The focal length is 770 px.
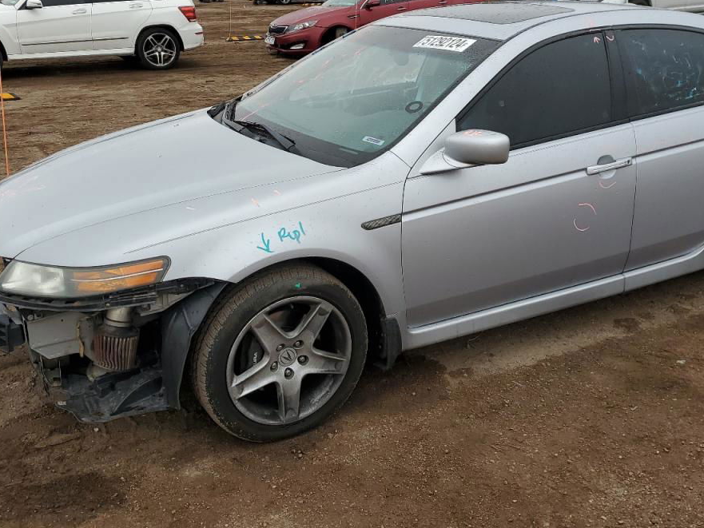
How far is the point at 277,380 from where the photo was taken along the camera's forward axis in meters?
3.06

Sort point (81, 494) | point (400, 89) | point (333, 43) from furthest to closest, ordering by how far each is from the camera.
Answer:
point (333, 43) → point (400, 89) → point (81, 494)

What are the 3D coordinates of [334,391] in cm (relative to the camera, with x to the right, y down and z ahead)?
(-7, 52, 320)

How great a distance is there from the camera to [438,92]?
3.37m

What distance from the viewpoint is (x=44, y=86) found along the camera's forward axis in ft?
40.7

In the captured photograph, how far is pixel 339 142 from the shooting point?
3374 millimetres

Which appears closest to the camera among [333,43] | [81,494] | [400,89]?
[81,494]

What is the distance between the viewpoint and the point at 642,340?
3.89m

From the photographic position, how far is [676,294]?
4.41 meters

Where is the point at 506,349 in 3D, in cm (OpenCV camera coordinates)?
(77, 43, 385)

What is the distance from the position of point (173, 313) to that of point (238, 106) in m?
1.62

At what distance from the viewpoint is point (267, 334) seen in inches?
118

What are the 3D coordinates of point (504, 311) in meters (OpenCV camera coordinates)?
(0.70, 0.22, 3.51)

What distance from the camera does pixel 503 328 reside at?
4074mm

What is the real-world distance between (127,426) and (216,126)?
1492mm

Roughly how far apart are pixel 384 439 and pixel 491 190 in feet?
3.69

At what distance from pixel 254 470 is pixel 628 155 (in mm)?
2189

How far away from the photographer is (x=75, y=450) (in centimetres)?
316

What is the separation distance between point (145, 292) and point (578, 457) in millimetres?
1745

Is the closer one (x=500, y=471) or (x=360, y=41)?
(x=500, y=471)

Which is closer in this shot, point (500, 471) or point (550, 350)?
point (500, 471)

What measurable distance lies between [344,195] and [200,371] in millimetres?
852

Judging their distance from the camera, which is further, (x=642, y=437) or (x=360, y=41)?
(x=360, y=41)
